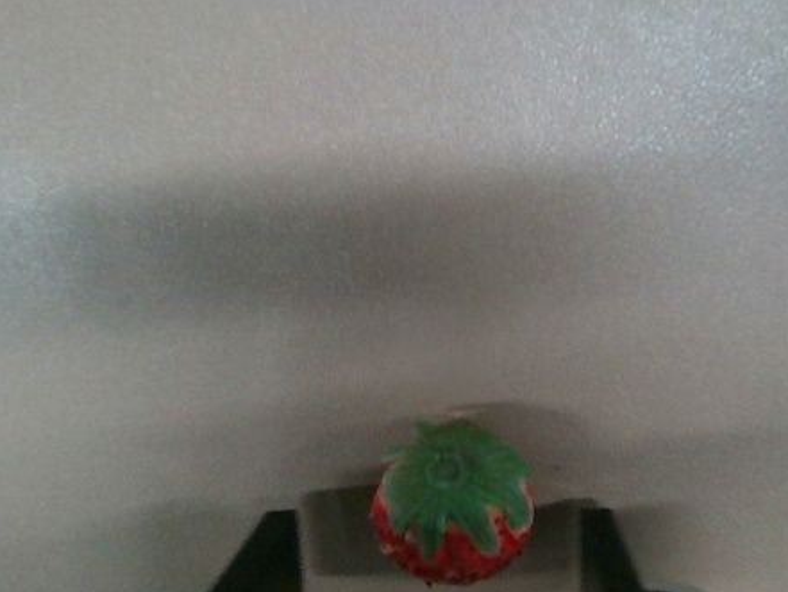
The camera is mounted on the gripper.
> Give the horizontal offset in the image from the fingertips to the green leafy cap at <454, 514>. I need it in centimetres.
right by 0.5 centimeters
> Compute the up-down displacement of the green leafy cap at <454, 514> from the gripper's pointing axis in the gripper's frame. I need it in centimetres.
up by 2.0 centimeters
